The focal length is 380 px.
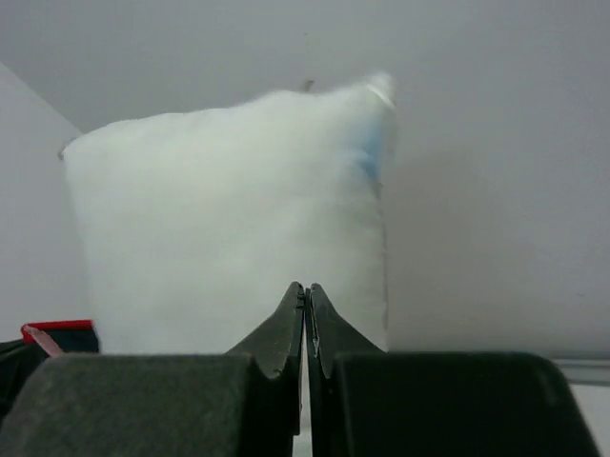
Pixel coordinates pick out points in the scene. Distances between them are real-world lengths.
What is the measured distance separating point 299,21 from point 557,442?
20.86 inches

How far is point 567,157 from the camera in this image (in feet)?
1.467

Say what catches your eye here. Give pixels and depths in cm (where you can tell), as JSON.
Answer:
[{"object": "white pillow", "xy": [229, 228]}, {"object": "plain pale wall", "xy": [496, 190], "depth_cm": 52.0}]

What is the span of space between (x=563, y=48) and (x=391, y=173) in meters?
0.261

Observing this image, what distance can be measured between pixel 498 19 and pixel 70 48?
747mm

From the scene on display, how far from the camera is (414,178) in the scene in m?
0.567

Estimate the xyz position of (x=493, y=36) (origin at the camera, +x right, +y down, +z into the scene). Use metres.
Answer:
(0.196, -0.208, 0.395)

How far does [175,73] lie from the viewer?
634mm

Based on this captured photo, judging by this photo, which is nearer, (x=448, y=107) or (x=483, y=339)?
(x=448, y=107)

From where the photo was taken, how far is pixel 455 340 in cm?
81.1

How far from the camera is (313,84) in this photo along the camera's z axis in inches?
20.93

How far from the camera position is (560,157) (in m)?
0.451

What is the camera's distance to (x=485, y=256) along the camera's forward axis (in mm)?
610

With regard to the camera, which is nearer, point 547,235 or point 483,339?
point 547,235

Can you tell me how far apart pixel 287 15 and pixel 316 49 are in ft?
0.182

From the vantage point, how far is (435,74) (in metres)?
0.448

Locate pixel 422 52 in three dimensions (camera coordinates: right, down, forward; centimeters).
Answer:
(13.3, -21.0, 43.8)

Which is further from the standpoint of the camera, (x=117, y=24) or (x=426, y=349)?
(x=426, y=349)
